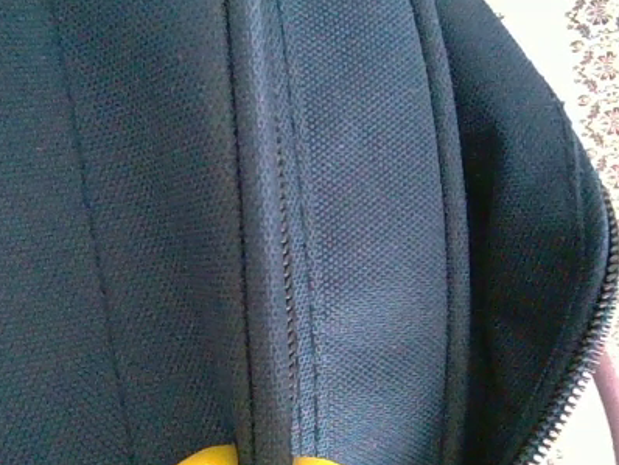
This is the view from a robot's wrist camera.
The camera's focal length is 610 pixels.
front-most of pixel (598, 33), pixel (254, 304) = pixel (254, 304)
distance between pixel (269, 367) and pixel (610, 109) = 716 mm
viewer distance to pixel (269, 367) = 80 mm
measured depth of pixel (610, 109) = 696 mm
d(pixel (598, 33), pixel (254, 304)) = 729 mm
